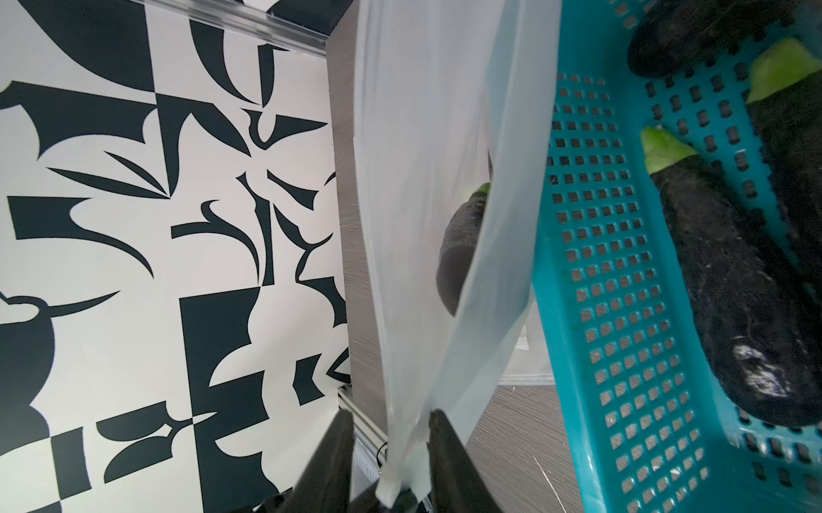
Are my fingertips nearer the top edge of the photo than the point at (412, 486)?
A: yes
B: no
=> A
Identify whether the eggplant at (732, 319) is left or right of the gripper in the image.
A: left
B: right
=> B
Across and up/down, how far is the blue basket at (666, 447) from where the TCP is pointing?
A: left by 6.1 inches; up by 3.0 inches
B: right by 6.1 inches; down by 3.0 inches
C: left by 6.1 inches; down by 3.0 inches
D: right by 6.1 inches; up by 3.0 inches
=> B
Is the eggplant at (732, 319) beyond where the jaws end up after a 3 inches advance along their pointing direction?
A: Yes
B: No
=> B
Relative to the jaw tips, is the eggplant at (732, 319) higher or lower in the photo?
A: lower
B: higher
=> B
